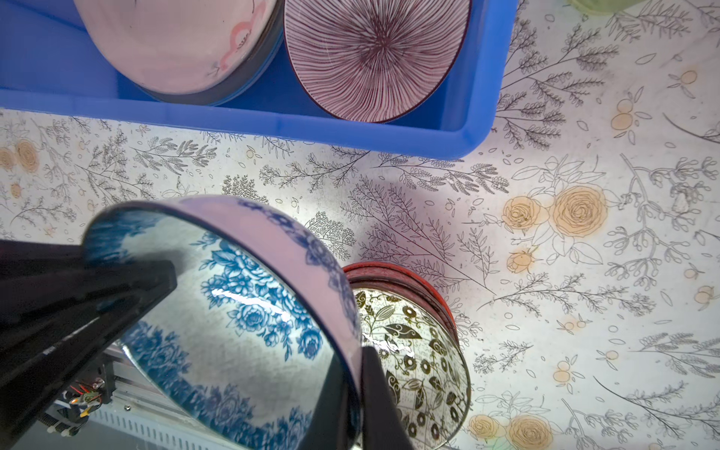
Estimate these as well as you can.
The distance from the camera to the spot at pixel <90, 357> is 3.8 inches.
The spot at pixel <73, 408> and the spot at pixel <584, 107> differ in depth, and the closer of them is the spot at pixel <584, 107>.
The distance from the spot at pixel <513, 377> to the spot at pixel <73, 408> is 22.4 inches.
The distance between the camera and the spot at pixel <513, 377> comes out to 9.3 inches.
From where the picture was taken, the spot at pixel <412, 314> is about 7.7 inches away.
